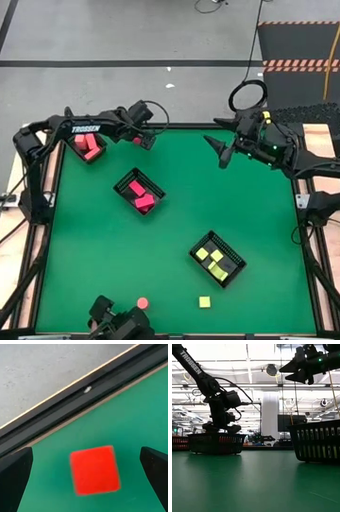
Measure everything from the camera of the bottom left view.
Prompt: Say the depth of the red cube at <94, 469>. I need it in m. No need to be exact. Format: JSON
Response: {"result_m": 0.10}

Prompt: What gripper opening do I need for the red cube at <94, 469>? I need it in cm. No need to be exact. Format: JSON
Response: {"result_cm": 3}

